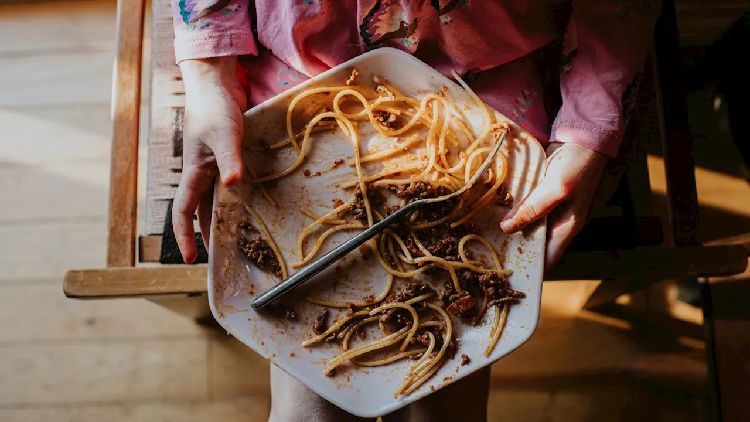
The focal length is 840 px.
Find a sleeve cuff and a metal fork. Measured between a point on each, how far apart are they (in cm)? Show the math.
Sleeve cuff: at (214, 46), depth: about 57.6 cm
Metal fork: at (362, 237), depth: about 54.4 cm
Gap in the image plane: about 16.6 cm
Depth gap = 57.6 - 54.4 = 3.2 cm
Distance = sqrt(gap in the image plane^2 + depth gap^2) = sqrt(16.6^2 + 3.2^2) = 16.9 cm
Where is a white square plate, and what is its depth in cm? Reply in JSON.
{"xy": [353, 267], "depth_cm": 55.9}
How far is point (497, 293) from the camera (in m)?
0.55
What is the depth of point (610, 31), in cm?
56.3
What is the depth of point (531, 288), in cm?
54.6
